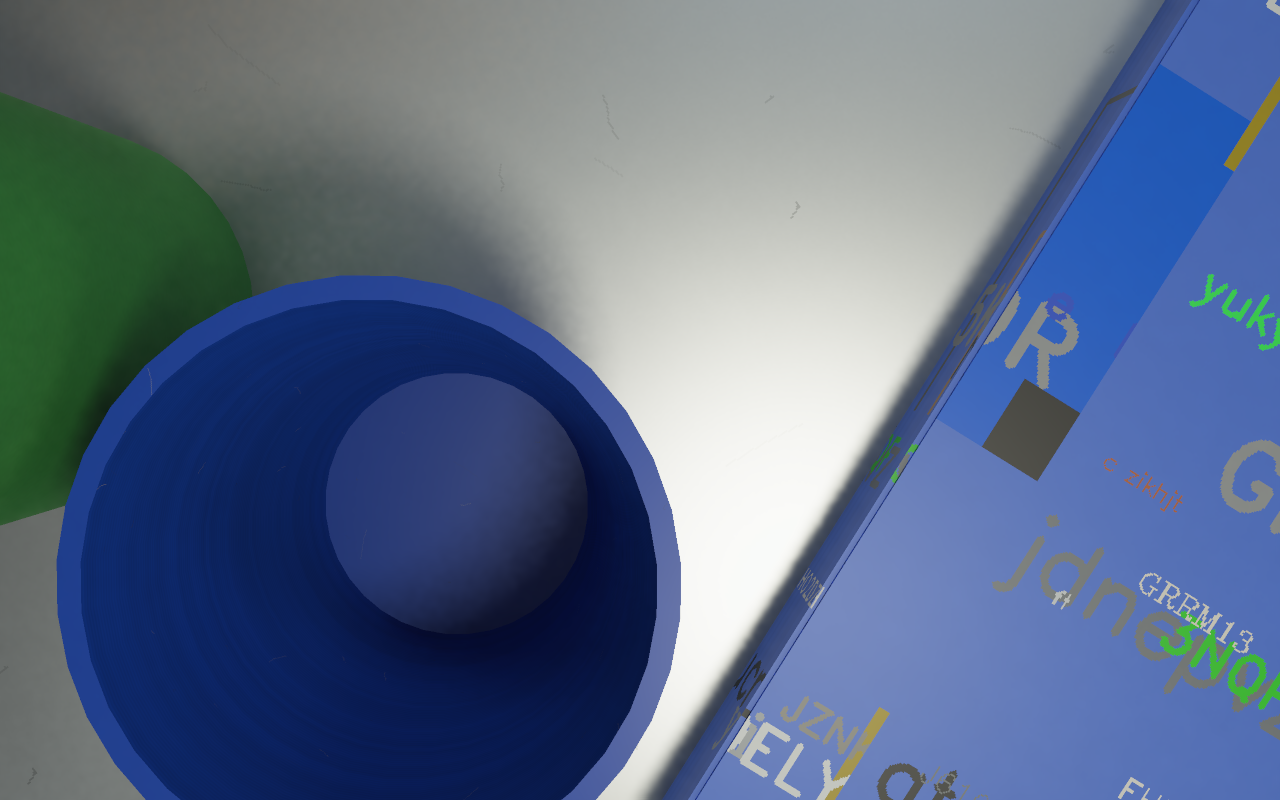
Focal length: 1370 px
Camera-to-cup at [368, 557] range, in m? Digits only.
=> 0.253
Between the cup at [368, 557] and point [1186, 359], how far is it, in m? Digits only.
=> 0.150
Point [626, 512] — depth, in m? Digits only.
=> 0.194
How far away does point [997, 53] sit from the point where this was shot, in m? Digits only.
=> 0.253
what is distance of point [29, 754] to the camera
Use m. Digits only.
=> 0.259
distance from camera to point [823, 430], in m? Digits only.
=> 0.256
